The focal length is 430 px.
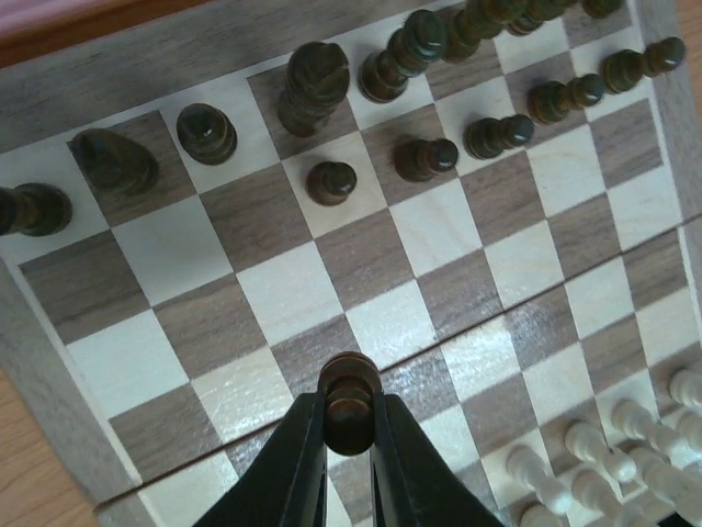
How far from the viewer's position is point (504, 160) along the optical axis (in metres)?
0.168

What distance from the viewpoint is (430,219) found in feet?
0.541

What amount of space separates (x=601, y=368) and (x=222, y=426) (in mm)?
166

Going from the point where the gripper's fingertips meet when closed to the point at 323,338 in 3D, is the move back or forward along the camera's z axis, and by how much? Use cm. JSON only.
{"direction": "forward", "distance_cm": 6.7}

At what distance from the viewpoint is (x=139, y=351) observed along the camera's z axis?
0.488 ft

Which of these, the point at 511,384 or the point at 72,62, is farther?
the point at 511,384

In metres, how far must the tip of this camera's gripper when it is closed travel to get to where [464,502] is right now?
0.045

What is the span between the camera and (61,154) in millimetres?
136

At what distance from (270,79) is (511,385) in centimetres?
15.5

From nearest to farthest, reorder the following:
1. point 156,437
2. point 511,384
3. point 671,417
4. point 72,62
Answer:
point 72,62 → point 156,437 → point 511,384 → point 671,417

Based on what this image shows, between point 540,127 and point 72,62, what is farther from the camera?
point 540,127

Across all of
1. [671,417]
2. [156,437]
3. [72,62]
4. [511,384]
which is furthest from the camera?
[671,417]

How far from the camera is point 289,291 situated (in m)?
0.157

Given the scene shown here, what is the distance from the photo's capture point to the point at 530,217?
17.4 cm

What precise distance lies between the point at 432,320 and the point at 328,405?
9.3 cm

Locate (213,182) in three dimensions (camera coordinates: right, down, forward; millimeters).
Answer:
(-46, -28, 147)

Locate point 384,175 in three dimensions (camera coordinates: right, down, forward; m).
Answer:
(0.014, -0.033, 0.159)

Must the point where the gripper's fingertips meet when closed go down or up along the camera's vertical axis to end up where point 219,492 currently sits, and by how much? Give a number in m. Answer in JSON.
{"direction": "down", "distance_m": 0.052}

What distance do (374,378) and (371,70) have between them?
0.100 meters

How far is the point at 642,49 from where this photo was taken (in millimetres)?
175

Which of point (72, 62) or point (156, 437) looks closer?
point (72, 62)

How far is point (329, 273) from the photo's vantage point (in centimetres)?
15.9

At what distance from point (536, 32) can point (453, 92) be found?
42 millimetres

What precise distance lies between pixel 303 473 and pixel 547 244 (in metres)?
0.152

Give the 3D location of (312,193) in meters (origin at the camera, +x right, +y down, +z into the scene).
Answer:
(-0.012, -0.025, 0.151)

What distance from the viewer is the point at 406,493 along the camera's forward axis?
55 millimetres

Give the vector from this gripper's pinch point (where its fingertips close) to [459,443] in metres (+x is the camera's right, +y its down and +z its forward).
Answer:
(0.047, 0.041, 0.087)
